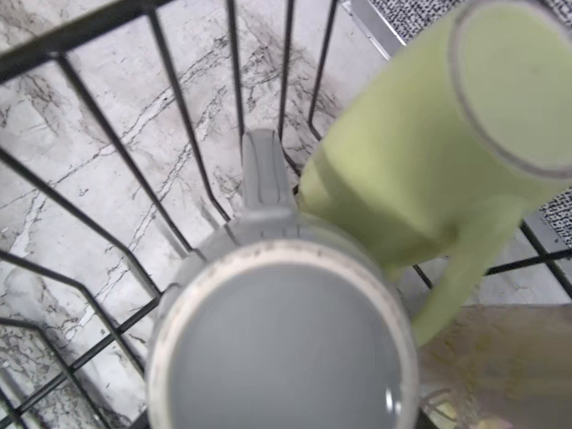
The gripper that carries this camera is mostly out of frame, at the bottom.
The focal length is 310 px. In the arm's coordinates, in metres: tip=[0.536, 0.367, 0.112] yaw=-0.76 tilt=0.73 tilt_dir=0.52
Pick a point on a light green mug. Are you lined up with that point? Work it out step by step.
Light green mug: pixel (425, 164)
Spot straight below the gripper: (245, 368)
Offset right in the picture ≈ 0.035 m
Offset up in the picture ≈ 0.069 m
Picture right, in the arm's axes = (cos(yaw), sin(yaw)) = (cos(-0.76), sin(-0.76)) = (0.725, -0.689)
Picture up, in the arm's axes = (-sin(yaw), cos(yaw)) = (0.689, 0.725)
Move = offset right · picture right + offset up · picture up = 0.035 · (0.725, -0.689) + 0.069 · (0.689, 0.725) = (0.073, 0.026) m
New position = tip + move = (0.536, 0.367) + (0.073, 0.026) = (0.609, 0.393) m
Distance to move = √(0.073² + 0.026²) = 0.077 m
Lined up (within 0.02 m)? 0.077 ≥ 0.02, so no
